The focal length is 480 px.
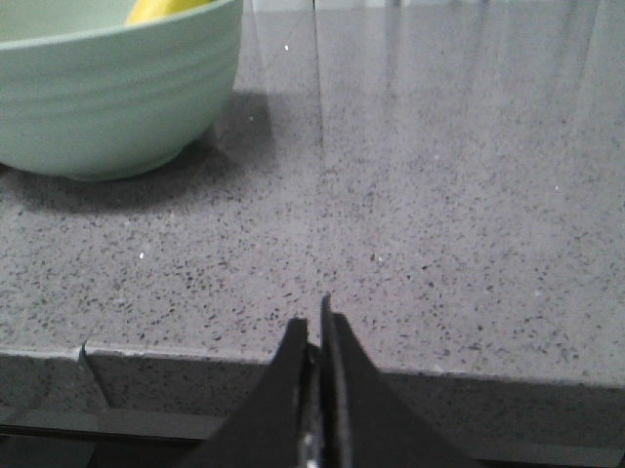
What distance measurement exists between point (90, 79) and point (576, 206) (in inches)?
9.54

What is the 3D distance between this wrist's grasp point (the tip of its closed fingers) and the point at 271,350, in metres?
0.069

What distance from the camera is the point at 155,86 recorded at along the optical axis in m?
0.238

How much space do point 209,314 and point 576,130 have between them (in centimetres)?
26.5

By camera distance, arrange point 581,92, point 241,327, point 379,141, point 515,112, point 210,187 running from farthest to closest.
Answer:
point 581,92 → point 515,112 → point 379,141 → point 210,187 → point 241,327

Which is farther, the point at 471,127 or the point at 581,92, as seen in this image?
the point at 581,92

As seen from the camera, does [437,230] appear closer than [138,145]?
Yes

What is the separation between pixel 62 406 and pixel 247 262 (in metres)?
0.098

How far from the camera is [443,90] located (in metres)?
0.394

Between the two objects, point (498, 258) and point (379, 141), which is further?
point (379, 141)

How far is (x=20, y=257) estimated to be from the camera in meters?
0.240

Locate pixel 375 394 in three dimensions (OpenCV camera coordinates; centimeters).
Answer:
(1.1, 2.8, 7.9)

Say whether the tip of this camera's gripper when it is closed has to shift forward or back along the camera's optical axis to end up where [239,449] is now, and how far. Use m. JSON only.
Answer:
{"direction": "back", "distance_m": 0.052}

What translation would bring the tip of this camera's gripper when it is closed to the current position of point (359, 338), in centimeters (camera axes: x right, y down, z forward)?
(1.6, 1.2, 6.6)

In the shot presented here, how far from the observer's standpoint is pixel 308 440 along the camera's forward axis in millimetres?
76

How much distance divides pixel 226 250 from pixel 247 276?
0.024m

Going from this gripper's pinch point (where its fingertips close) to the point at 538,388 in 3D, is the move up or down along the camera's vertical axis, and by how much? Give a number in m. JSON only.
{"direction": "down", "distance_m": 0.025}

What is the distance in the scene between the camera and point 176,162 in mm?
316

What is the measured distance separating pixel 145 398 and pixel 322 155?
17.9cm

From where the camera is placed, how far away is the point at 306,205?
26.3cm

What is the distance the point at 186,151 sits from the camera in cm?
32.8

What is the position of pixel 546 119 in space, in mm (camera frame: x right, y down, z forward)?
(162, -71, 332)

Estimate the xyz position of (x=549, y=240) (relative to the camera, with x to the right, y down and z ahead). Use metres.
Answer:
(0.111, 0.008, 0.224)

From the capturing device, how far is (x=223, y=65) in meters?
0.271

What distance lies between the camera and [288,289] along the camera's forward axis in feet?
0.684

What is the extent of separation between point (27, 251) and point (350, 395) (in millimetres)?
222

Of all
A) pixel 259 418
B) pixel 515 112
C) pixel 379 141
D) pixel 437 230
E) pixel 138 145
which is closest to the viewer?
pixel 259 418
